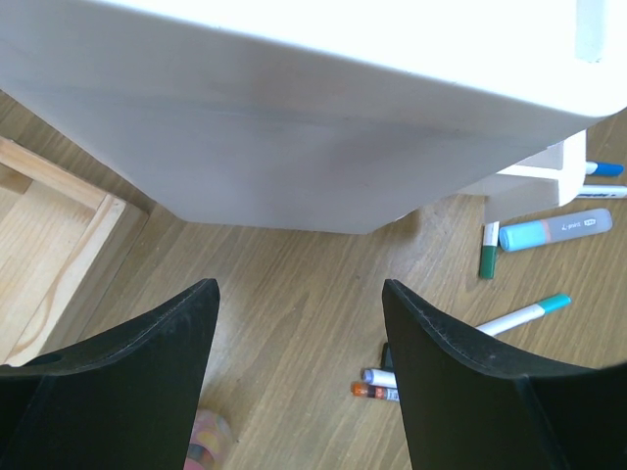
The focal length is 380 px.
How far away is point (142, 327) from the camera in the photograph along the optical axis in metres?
0.095

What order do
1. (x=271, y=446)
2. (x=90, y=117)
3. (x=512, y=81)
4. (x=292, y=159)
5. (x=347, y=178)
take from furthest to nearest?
1. (x=271, y=446)
2. (x=347, y=178)
3. (x=292, y=159)
4. (x=90, y=117)
5. (x=512, y=81)

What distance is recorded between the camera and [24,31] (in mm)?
79

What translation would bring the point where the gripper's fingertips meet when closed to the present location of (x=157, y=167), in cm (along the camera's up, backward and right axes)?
(5.1, -2.1, -6.4)

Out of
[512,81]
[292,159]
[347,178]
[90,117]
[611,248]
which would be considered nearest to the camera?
[512,81]

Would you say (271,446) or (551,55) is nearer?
(551,55)

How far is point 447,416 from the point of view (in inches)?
3.16

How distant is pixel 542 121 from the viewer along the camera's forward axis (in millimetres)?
103

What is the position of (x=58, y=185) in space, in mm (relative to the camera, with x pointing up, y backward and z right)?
(38, -269, -183)

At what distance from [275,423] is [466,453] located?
0.280 meters

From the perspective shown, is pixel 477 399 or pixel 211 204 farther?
pixel 211 204

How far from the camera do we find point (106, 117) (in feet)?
0.389

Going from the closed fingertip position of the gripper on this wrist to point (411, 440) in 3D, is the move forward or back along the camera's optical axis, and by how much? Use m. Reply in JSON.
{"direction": "back", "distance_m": 0.039}

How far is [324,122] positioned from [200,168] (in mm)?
77

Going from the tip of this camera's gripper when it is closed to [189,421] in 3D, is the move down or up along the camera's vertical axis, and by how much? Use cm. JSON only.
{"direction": "down", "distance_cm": 3.8}

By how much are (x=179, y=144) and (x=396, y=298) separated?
9.4cm

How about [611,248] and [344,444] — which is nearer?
[344,444]

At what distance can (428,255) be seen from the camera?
0.353m

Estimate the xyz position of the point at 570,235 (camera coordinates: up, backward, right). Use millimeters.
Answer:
(4, -357, 239)

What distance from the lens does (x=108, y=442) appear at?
0.072 m

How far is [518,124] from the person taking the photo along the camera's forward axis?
4.16 inches

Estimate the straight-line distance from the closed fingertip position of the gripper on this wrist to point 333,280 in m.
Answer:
0.192

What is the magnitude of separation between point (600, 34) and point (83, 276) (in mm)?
301

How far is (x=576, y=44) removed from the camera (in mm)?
107

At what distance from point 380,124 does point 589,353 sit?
37.6 centimetres

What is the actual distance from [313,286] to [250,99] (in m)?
0.248

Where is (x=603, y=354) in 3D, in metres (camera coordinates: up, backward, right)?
(-0.111, -0.364, 0.276)
